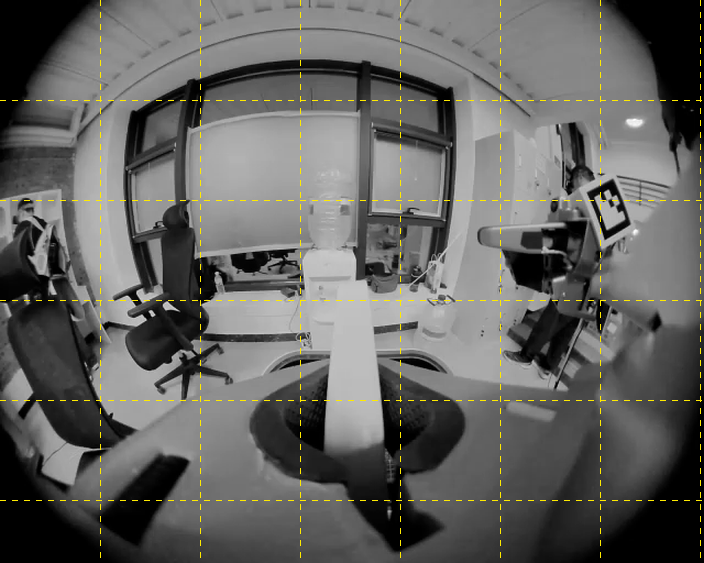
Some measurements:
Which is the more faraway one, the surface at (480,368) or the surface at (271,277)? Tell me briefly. the surface at (271,277)
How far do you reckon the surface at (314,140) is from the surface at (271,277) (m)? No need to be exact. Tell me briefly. 1.4 m or so.
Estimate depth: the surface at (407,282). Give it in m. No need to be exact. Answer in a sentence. Its depth is about 1.7 m.
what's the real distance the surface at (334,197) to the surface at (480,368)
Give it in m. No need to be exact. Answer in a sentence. It's about 1.7 m.
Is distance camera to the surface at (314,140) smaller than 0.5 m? No
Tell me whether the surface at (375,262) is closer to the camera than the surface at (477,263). No
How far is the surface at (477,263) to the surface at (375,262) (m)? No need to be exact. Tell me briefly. Estimated: 1.0 m.
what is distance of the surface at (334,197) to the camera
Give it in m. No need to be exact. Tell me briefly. 0.8 m or so.
